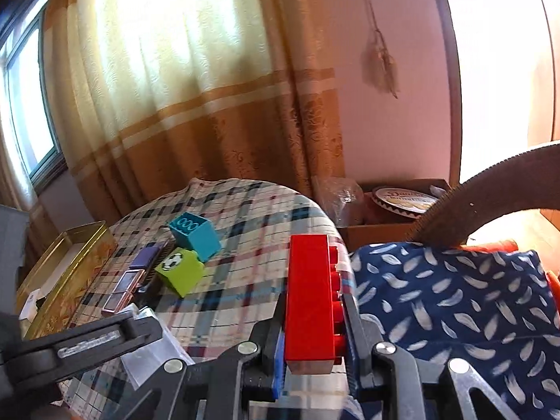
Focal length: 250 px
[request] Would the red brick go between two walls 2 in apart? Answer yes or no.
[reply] yes
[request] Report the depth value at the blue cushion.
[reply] 8.8 in
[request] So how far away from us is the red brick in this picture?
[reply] 3.9 in
